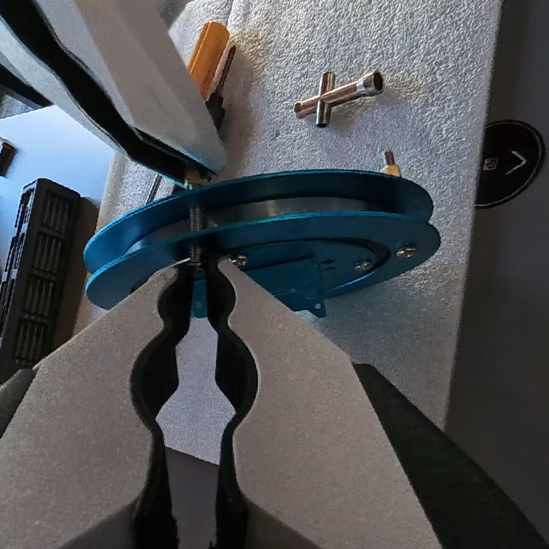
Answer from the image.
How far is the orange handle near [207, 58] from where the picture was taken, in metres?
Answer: 0.338 m
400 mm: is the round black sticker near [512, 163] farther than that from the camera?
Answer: no
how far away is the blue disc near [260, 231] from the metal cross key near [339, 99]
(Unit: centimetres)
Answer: 14.9 cm
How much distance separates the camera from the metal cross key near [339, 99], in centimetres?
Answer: 26.5 cm
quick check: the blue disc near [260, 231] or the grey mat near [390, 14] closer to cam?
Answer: the blue disc
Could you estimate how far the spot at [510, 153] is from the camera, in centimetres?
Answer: 21.4 cm
